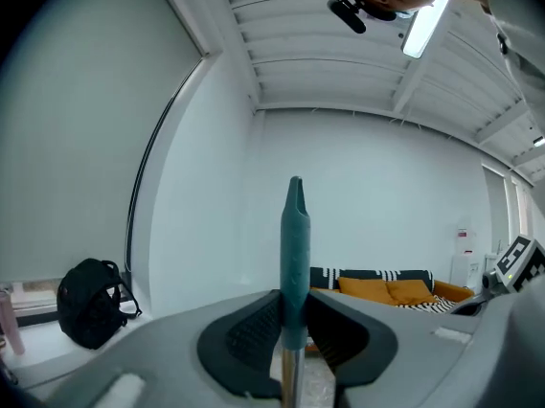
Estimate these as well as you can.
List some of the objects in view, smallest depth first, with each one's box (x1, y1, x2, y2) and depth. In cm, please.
orange cushion: [386, 280, 437, 306], 109.3 cm
orange cushion: [338, 277, 392, 305], 118.6 cm

